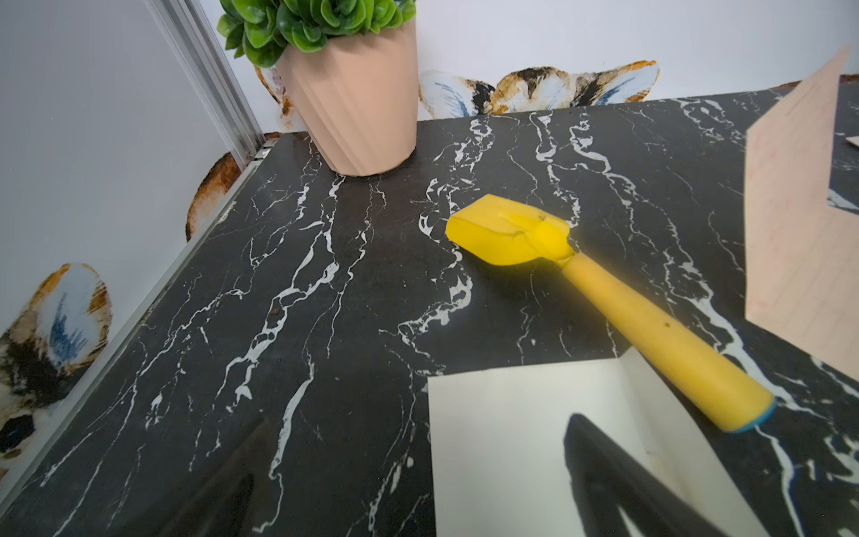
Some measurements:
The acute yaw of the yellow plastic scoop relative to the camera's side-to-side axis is 55°.
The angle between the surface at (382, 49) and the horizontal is 82°.
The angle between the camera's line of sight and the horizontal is 49°.
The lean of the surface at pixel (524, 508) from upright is 89°.
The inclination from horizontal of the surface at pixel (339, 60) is 80°.
